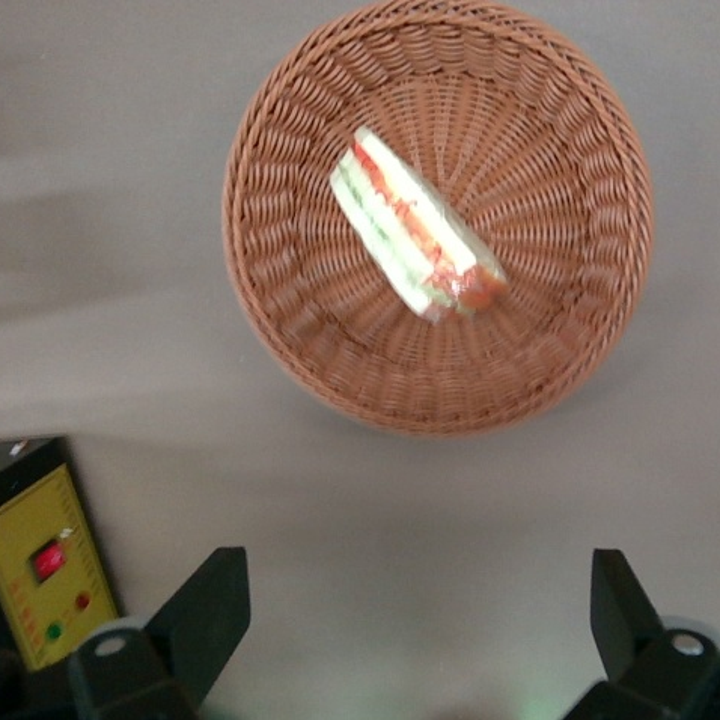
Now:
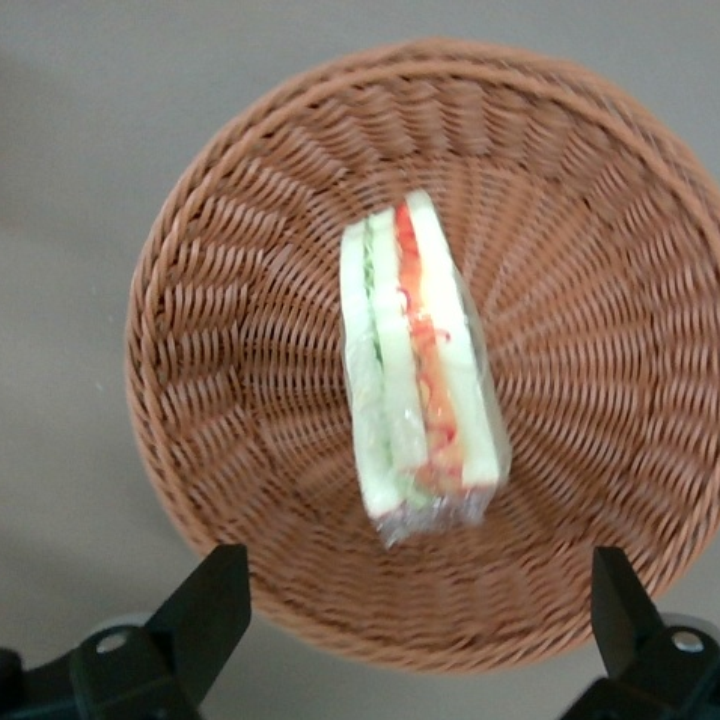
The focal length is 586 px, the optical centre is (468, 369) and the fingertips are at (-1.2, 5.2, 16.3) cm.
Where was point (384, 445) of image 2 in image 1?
[407, 276]
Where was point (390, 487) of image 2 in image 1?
[421, 294]
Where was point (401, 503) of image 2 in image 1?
[431, 302]
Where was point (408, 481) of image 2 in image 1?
[430, 288]
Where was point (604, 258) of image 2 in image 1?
[535, 131]
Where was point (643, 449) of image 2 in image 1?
[583, 266]
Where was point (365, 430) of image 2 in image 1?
[394, 273]
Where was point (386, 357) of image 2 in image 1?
[388, 233]
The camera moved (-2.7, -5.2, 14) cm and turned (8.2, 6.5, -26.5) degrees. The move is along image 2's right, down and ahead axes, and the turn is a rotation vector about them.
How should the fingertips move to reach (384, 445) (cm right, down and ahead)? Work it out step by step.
Same point in image 1: (407, 276)
Lens distortion: small
Corrected for the turn = (407, 276) rotated by (-8.2, -6.5, 26.5) degrees = (372, 325)
Disparity in y = 325 - 445 = -120 px
Pixels from centre = 325 - 369 = -44 px
Depth = (focal length * move down - pixels from centre * move ahead) / disparity = (586 * (-5.2) - (-44) * 14) / (-120) = (-3047.2 - (-616)) / (-120) = -2431.2 / (-120) = 20.3 cm
Right of the camera = (x - centre x) * depth / focal length = (384 - 468) * 20.3 / 586 = -2.9 cm
Down from the camera = (y - centre y) * depth / focal length = (445 - 369) * 20.3 / 586 = 2.6 cm
From the fingertips = (right, down, depth) - fingertips = (-2.9, 2.6, 20.3) - (-1.2, 5.2, 16.3) = (-1.7, -2.6, 4.0) cm
If I closed now, would that point be between the fingertips? no
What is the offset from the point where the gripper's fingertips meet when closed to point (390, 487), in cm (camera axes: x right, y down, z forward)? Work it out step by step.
Same point in image 1: (421, 294)
Lens distortion: small
Corrected for the turn = (421, 294) rotated by (-8.2, -6.5, 26.5) degrees = (376, 347)
Disparity in y = 347 - 487 = -140 px
Pixels from centre = 347 - 369 = -22 px
Depth = (focal length * move down - pixels from centre * move ahead) / disparity = (586 * (-5.2) - (-22) * 14) / (-140) = (-3047.2 - (-308)) / (-140) = -2739.2 / (-140) = 19.6 cm
Right of the camera = (x - centre x) * depth / focal length = (390 - 468) * 19.6 / 586 = -2.6 cm
Down from the camera = (y - centre y) * depth / focal length = (487 - 369) * 19.6 / 586 = 3.9 cm
From the fingertips = (right, down, depth) - fingertips = (-2.6, 3.9, 19.6) - (-1.2, 5.2, 16.3) = (-1.4, -1.3, 3.3) cm
If I closed now, would that point be between the fingertips? no
